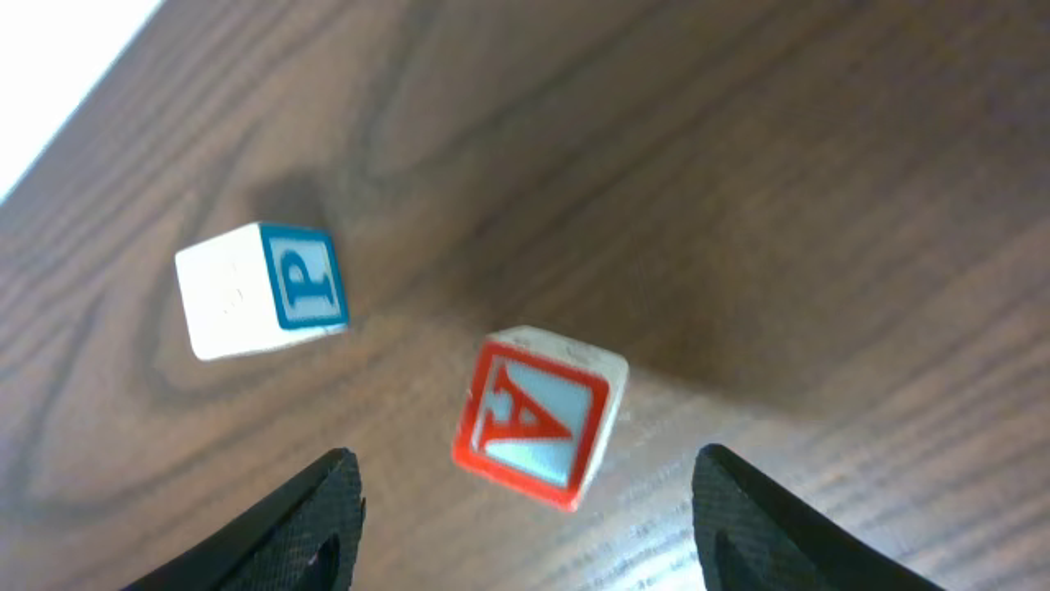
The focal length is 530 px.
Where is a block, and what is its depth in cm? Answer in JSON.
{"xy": [260, 284], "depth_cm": 13.6}
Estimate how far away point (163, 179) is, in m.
0.189
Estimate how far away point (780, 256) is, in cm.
12.5
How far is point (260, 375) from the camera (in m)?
0.175
